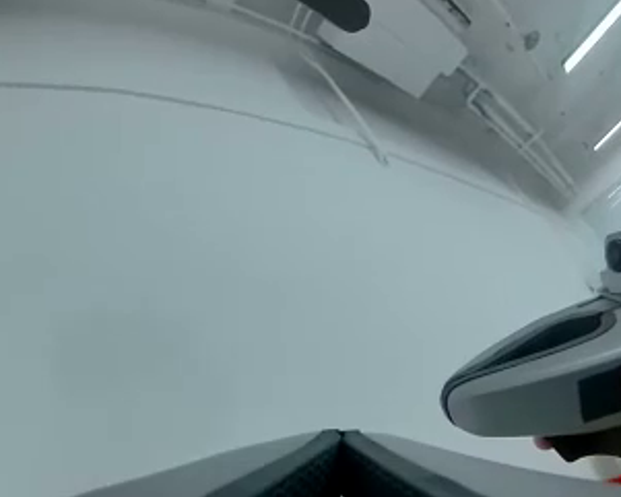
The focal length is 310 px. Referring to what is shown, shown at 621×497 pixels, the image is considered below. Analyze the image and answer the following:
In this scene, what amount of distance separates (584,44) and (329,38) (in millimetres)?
2415

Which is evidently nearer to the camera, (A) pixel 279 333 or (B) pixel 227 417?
(B) pixel 227 417

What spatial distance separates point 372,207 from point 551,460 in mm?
908

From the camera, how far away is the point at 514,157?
3.552m

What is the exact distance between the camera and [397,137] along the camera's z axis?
1.653m

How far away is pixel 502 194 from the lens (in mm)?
2242

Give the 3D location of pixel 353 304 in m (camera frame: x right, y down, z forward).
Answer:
(0.090, 0.117, 0.639)

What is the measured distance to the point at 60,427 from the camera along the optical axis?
0.894 ft

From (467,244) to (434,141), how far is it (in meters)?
1.230

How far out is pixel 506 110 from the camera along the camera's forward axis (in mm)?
2296

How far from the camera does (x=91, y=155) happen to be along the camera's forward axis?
1.848ft

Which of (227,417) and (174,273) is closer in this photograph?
(227,417)

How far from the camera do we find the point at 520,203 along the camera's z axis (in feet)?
8.390

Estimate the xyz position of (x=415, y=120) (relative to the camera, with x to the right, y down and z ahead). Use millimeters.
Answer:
(788, -994, 2243)

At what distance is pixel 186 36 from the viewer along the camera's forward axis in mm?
1196

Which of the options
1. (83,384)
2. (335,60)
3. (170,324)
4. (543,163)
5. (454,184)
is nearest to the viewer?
(83,384)

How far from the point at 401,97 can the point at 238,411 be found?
8.649 feet

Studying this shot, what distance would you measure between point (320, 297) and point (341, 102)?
1.297m

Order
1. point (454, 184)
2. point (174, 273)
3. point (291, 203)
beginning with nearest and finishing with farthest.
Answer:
1. point (174, 273)
2. point (291, 203)
3. point (454, 184)

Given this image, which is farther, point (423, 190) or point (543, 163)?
point (543, 163)

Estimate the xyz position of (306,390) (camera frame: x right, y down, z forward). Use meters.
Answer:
(-0.009, 0.223, 0.458)

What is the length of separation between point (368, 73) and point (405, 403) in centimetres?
241.3

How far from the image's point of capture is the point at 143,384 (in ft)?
1.168
